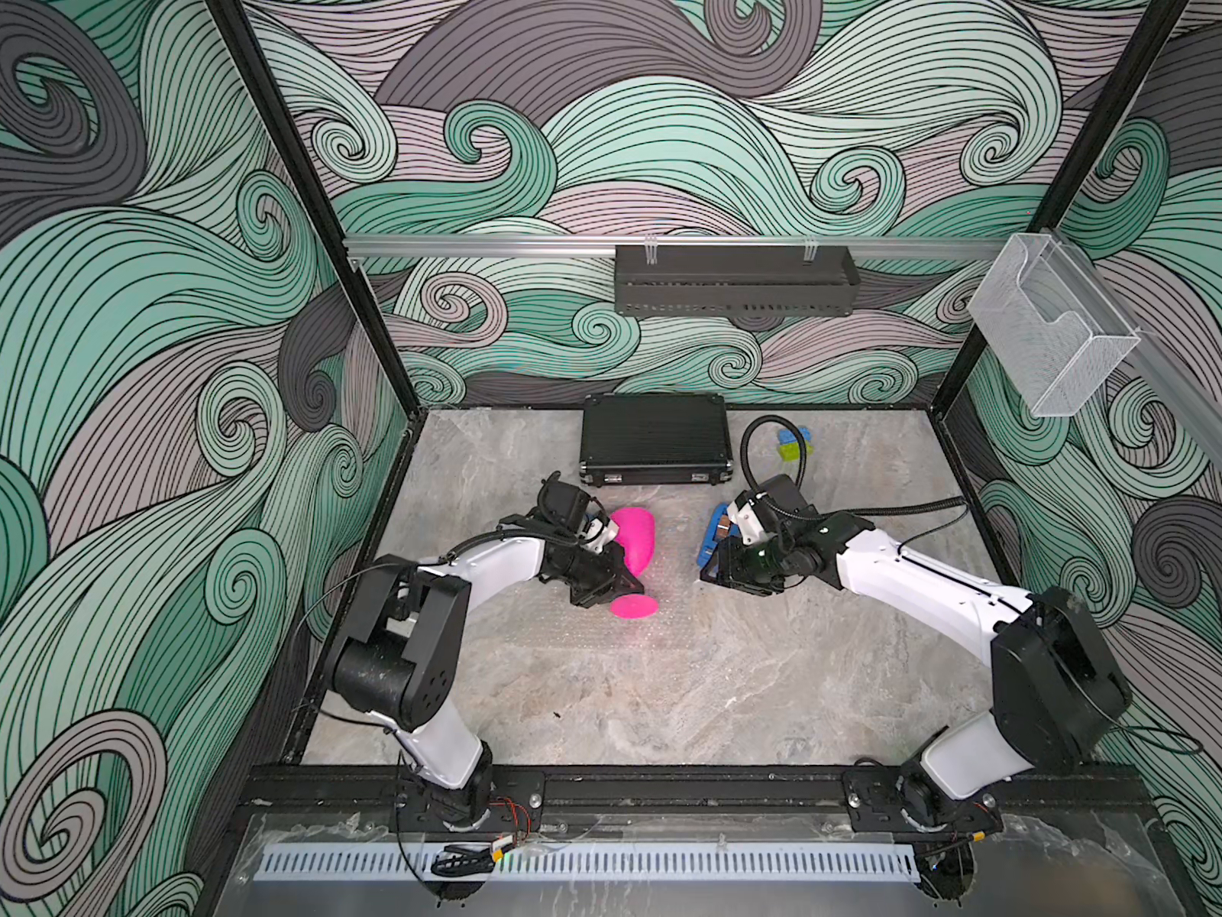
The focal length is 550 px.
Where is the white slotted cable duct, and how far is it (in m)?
(522, 863), 0.711 m
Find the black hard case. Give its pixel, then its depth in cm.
(616, 447), 110.7 cm
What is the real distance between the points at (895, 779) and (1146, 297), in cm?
74.6
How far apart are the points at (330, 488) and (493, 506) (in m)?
0.279
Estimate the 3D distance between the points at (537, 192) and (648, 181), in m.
0.187
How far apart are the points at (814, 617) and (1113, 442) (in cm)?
51.3
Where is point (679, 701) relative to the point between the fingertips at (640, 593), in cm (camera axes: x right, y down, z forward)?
6.0, 15.2, -4.8
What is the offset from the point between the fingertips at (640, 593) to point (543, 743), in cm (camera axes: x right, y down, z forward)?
-13.8, 19.6, -8.5
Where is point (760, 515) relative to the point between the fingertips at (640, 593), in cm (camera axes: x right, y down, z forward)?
15.8, -14.4, -17.2
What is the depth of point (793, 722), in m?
0.819
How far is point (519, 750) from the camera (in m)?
0.795
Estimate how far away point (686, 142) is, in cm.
85.7
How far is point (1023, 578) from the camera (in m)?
1.012
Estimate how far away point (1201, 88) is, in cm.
69.5
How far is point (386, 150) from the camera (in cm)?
87.1
